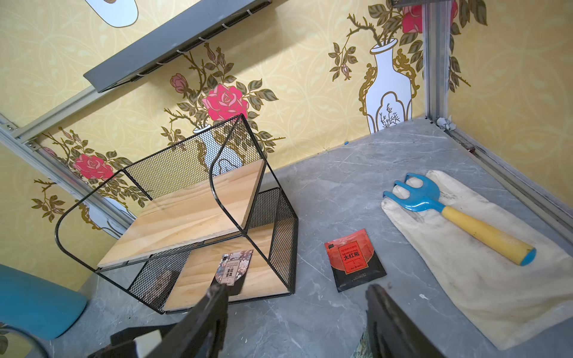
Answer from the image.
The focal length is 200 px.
how far is the blue rake at pixel <459, 217> off the gripper centerline, left or right? Reply in plain English.
Answer:
Seen from the wrist camera, the blue rake at pixel <459, 217> is offset from the fingertips by 24.8 cm to the right.
Estimate how far the pale glove at pixel <480, 279> sits to the left or right of the gripper tips. Reply in plain English.
Answer:
The sideways correction needed to align the end effector with the pale glove at pixel <480, 279> is 24.0 cm to the right.
How far away from the viewer does the pale glove at pixel <480, 279> sit? Reply in plain English.
Answer:
The camera is separated from the pale glove at pixel <480, 279> by 25.8 cm.
How far left/right must the TCP travel to sit in line with the bright red tea bag at pixel <353, 258>? Reply in plain English.
Answer:
The lateral offset of the bright red tea bag at pixel <353, 258> from the gripper fingertips is 10.0 cm to the right.
